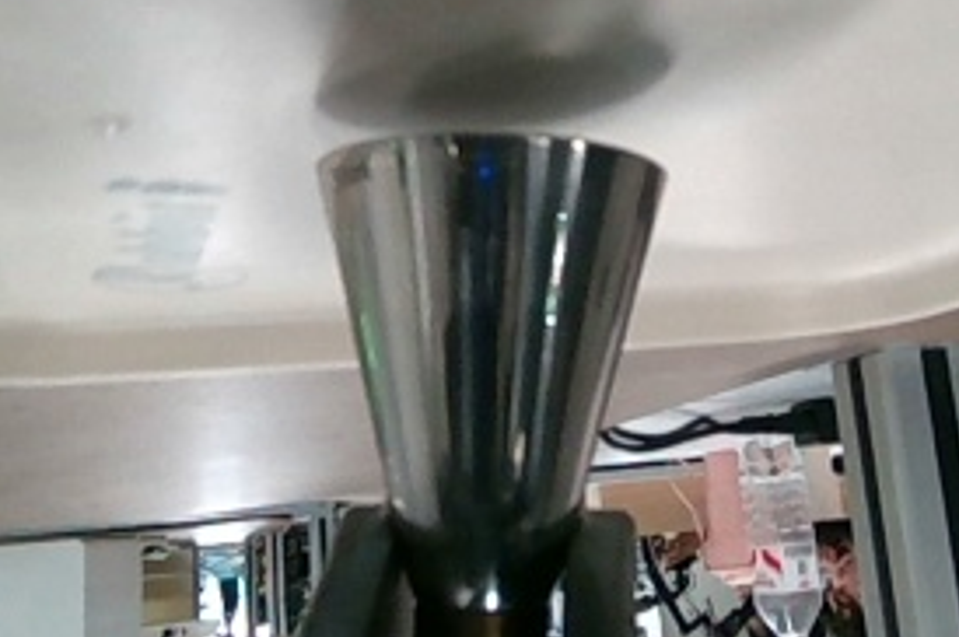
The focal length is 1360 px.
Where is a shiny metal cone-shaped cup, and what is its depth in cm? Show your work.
Location: (491, 250)
Opposite edges: (493, 138), (493, 610)
Apparent size = 610 - 138 = 472 px
Physical size: about 4.9 cm
Distance from the camera = focal length * physical size / apparent size = 1360 * 4.9 / 472 = 14.1 cm
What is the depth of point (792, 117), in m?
0.185
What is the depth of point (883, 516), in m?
0.452
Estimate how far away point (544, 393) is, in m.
0.142
